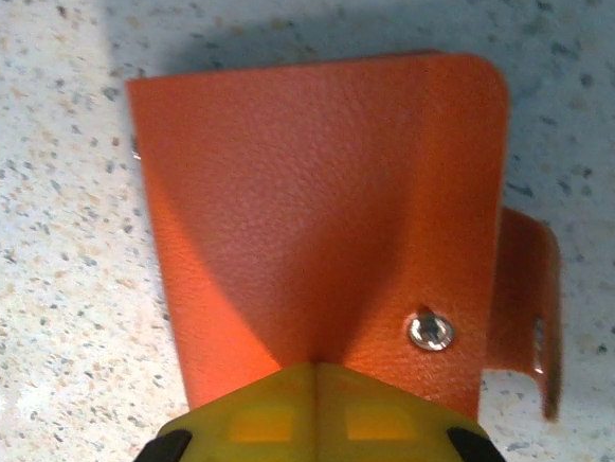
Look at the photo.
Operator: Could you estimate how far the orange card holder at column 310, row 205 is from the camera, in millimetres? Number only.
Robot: 77
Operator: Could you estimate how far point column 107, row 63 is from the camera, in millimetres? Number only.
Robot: 99
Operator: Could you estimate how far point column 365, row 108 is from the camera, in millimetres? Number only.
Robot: 67
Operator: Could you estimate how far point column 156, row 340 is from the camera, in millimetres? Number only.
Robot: 122
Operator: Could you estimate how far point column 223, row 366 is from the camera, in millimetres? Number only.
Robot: 97
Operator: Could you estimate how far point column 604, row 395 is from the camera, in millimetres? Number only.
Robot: 93
